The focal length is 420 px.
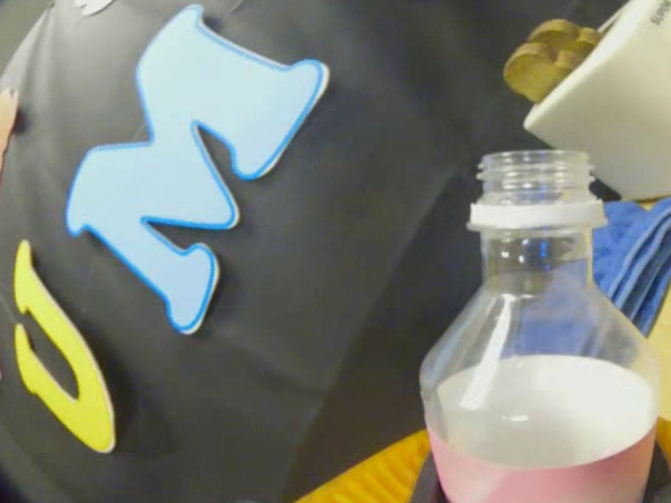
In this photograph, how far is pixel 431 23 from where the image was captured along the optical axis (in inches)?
16.27

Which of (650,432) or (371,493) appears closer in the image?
(650,432)

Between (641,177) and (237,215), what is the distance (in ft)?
1.51

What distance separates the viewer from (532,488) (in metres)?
0.07

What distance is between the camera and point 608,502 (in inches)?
2.62

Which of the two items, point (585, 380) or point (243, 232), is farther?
point (243, 232)

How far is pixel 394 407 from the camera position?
1.632ft

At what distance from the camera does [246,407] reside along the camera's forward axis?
0.55 meters

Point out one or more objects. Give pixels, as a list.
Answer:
- water bottle (539, 400)

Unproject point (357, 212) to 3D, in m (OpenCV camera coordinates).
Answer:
(0.023, -0.048, 0.456)

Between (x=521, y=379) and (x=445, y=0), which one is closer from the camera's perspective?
(x=521, y=379)

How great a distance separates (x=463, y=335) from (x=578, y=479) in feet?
0.15

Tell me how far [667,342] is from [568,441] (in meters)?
0.25

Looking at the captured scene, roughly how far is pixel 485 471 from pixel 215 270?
0.47 metres

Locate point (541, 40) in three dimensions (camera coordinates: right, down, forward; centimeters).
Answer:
(17.3, -23.6, 31.5)

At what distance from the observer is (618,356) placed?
7.1 cm

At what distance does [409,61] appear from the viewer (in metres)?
0.42

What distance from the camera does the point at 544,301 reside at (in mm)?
81
